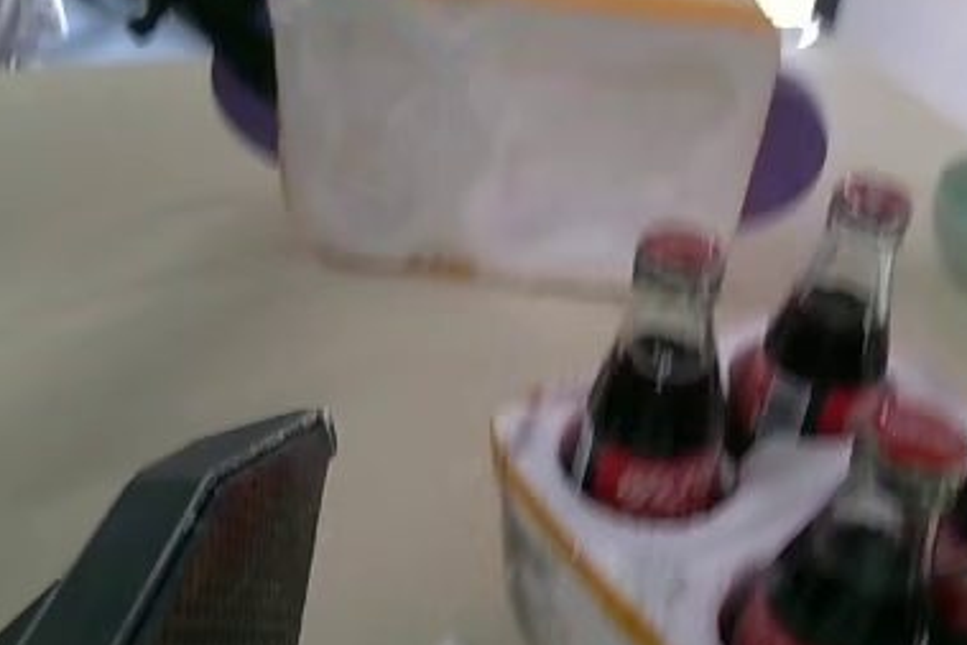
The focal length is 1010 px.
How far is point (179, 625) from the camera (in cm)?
6.5
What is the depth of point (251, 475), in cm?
8.0
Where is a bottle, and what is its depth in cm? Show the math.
Pixel: (797, 381)
Edge pixels: (771, 434), (909, 199)
Size in pixels = √((909 - 771)² + (434 - 199)²) = 273 px
Real size ≈ 9.9 cm
Depth = focal length × real size / size in pixels = 1010 × 9.9 / 273 = 36.6 cm
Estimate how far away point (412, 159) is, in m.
0.540
